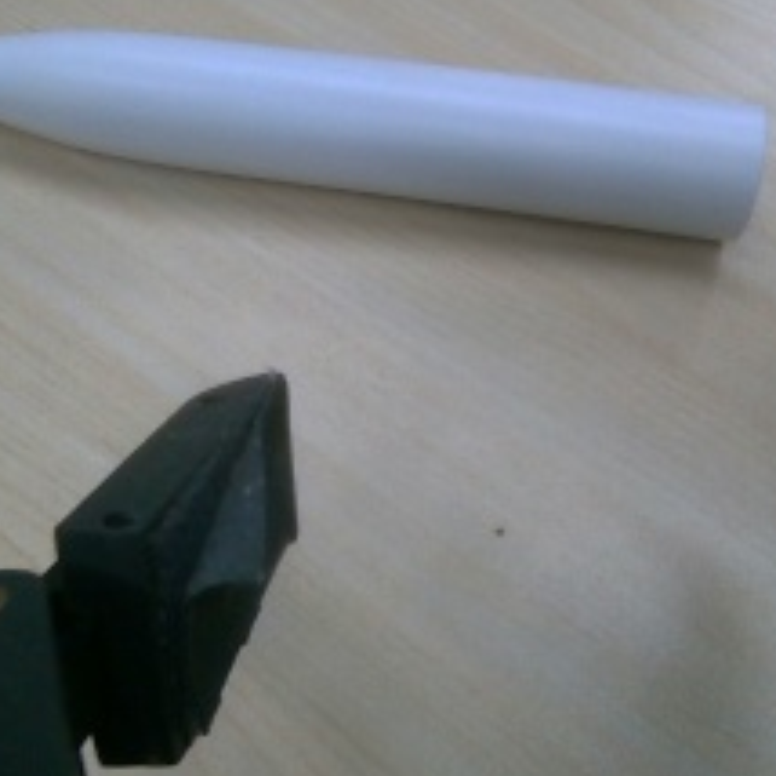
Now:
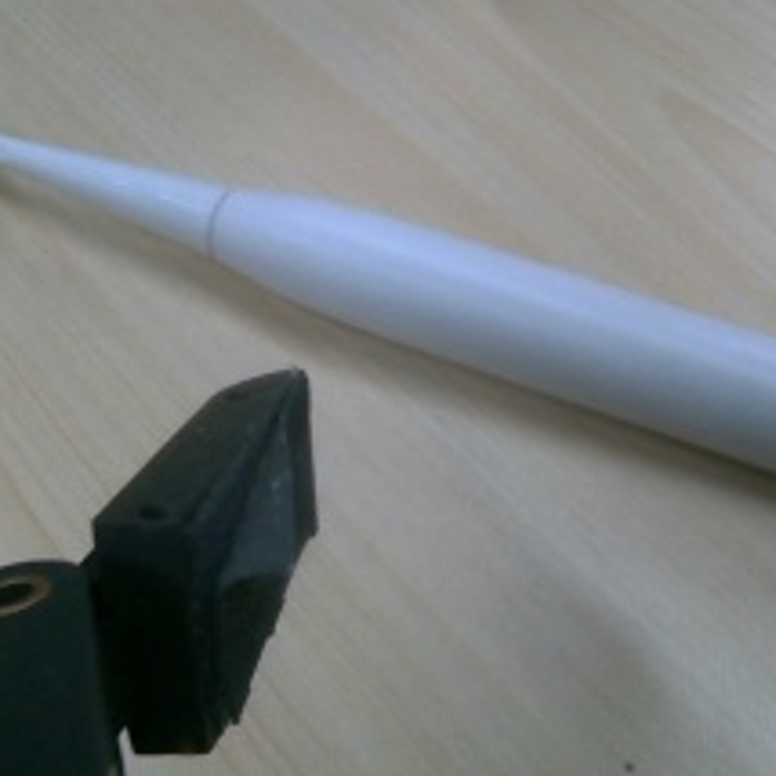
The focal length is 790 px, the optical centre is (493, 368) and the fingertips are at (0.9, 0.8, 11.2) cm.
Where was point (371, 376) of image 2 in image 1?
[185, 212]
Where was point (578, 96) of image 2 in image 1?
out of view
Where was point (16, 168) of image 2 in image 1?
out of view
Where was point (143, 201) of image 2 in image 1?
out of view
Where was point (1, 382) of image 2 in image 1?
out of view
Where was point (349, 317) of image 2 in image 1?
[150, 154]
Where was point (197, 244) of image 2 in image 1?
out of view
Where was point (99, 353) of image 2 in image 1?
out of view
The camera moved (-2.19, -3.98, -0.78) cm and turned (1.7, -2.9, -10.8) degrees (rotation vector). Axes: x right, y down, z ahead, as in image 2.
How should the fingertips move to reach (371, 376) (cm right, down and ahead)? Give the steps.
In image 1: (185, 212)
Lens distortion: small
Corrected for the turn = (185, 212) rotated by (-1.7, 2.9, 10.8) degrees = (263, 189)
Shift in y = 189 - 376 = -187 px
Pixels from centre = 189 - 368 = -179 px
Depth = (focal length * move down - pixels from centre * move ahead) / shift = (790 * (-3.98) - (-179) * (-0.78)) / (-187) = (-3144.2 - 139.62) / (-187) = -3283.82 / (-187) = 17.6 cm
Right of the camera = (x - centre x) * depth / focal length = (371 - 493) * 17.6 / 790 = -2.7 cm
Down from the camera = (y - centre y) * depth / focal length = (376 - 368) * 17.6 / 790 = 0.2 cm
Offset = (right, down, depth) - fingertips = (-2.7, 0.2, 17.6) - (0.9, 0.8, 11.2) = (-3.6, -0.6, 6.4) cm
Between the fingers? no
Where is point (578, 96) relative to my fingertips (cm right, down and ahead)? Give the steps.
In image 1: out of view, so can't triangulate
Depth by eye ~ 21.8 cm
Right of the camera = (x - centre x) * depth / focal length = (578 - 493) * 21.8 / 790 = 2.3 cm
Down from the camera = (y - centre y) * depth / focal length = (96 - 368) * 21.8 / 790 = -7.5 cm
Offset = (right, down, depth) - fingertips = (2.3, -7.5, 21.8) - (0.9, 0.8, 11.2) = (1.4, -8.3, 10.6) cm
Between the fingers? no
